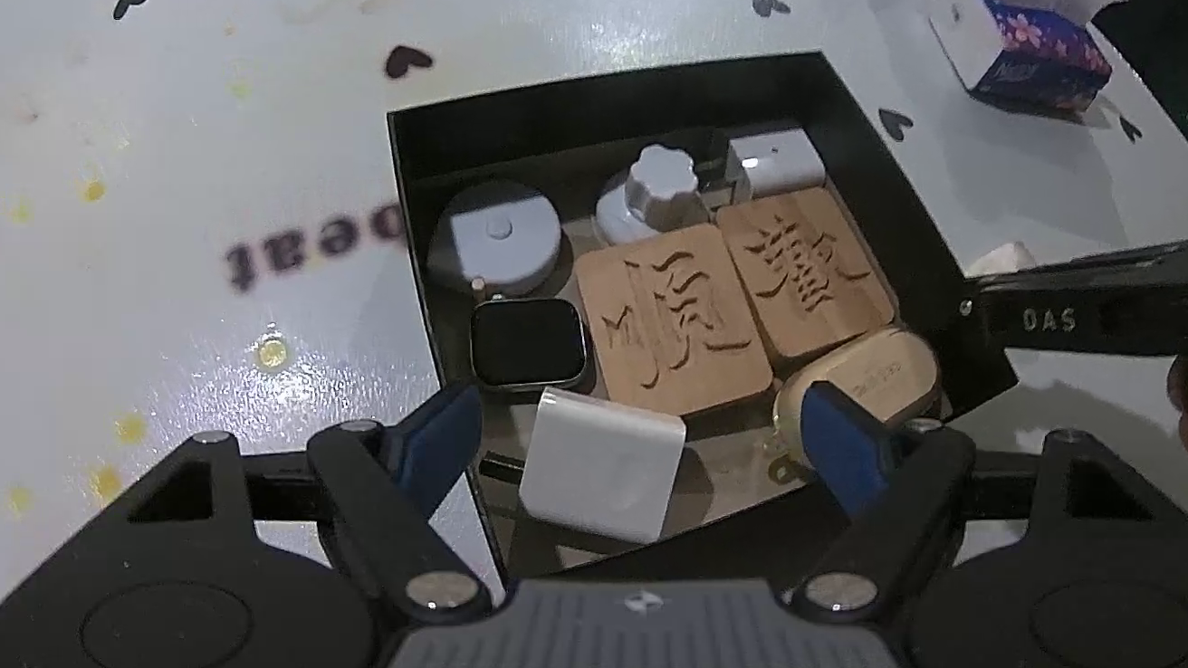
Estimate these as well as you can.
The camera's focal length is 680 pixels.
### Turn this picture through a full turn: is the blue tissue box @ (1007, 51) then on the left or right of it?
Right

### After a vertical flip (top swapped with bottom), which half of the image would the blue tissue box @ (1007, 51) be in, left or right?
Right

